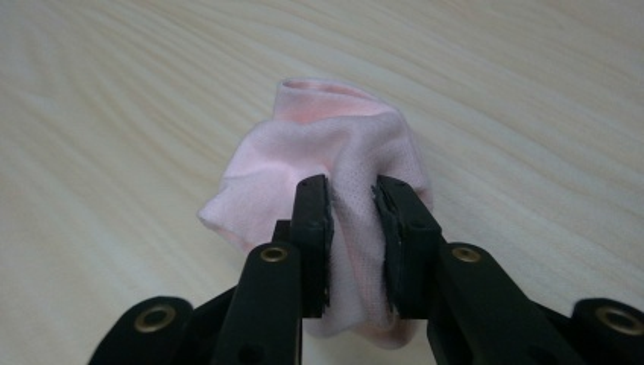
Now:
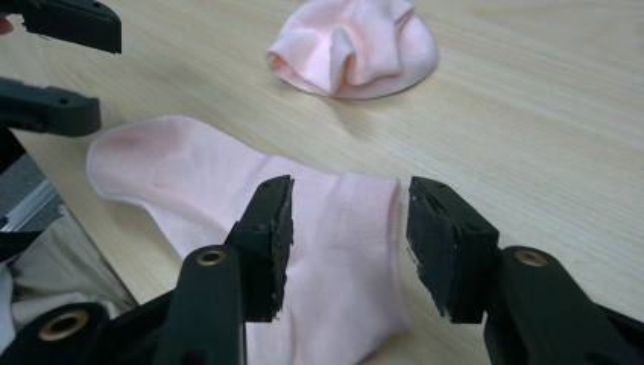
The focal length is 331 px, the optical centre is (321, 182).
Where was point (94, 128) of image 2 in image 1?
moved
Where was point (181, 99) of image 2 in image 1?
out of view
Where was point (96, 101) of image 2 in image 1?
moved
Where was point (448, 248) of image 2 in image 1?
on the gripper
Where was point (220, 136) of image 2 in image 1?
out of view
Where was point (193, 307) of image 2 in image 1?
on the gripper
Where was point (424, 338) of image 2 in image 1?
out of view
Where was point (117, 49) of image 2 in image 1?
moved
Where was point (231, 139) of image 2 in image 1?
out of view
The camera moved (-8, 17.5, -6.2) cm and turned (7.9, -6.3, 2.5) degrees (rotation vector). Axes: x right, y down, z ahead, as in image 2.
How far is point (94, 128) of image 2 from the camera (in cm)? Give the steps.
Same point in image 1: it moved, so can't triangulate
Estimated depth: about 14.9 cm
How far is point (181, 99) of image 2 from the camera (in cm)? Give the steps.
Same point in image 1: out of view, so can't triangulate
Estimated depth: about 22.9 cm
